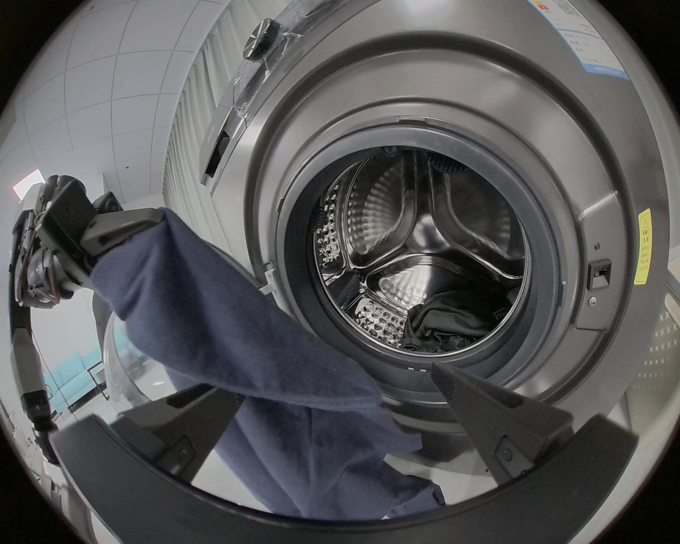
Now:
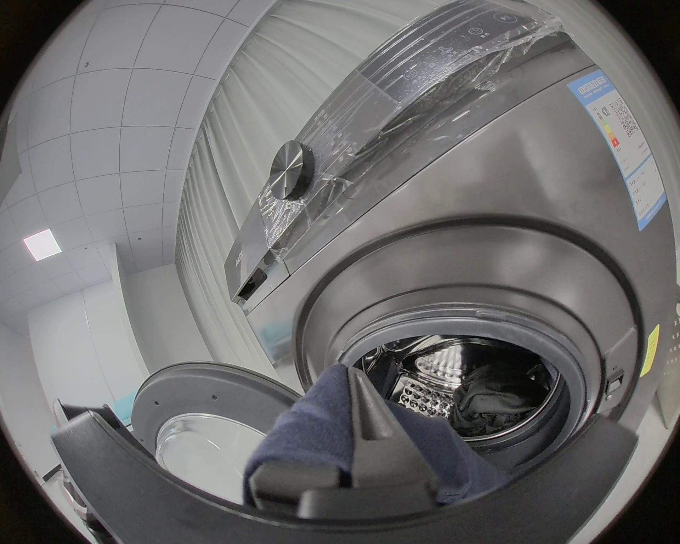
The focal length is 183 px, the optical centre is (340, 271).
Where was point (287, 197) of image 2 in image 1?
[252, 56]
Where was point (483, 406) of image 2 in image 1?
[436, 322]
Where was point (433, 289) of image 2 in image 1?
[360, 107]
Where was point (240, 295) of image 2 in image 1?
[207, 173]
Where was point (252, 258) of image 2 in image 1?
[219, 124]
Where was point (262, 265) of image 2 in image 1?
[226, 127]
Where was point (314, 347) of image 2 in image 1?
[261, 207]
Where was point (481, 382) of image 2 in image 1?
[438, 299]
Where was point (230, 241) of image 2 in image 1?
hidden
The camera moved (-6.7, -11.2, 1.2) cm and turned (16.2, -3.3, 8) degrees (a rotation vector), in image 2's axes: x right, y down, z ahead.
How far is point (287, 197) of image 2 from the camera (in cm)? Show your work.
Match in image 1: (252, 56)
Lens distortion: too large to triangulate
Depth by eye ≈ 16.3 cm
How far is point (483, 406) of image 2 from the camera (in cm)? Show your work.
Match in image 1: (436, 322)
Lens distortion: too large to triangulate
Depth by eye ≈ 23.3 cm
